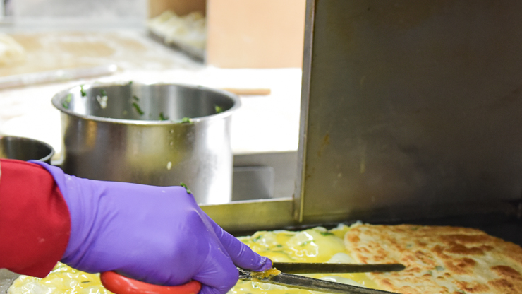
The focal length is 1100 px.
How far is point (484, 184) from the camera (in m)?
1.132
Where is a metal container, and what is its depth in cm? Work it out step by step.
Position in the image: (150, 135)
Opposite edges: (62, 122), (230, 148)
Size in the image = sqrt((230 - 62)**2 + (148 - 122)**2) = 170 px
Physical size ~ 16.0 cm
Distance from the camera = focal length * physical size / size in the image = 1100 * 16.0 / 170 = 103.5 cm
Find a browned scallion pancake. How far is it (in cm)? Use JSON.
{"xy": [463, 275], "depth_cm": 99.3}
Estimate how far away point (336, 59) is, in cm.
102.3
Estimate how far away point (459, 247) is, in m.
1.043
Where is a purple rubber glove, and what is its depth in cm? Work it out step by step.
Position in the image: (150, 236)
Opposite edges: (37, 162), (266, 268)
Size in the image = sqrt((266 - 37)**2 + (268 - 162)**2) = 252 px
Physical size ~ 18.2 cm
Distance from the camera = focal length * physical size / size in the image = 1100 * 18.2 / 252 = 79.4 cm
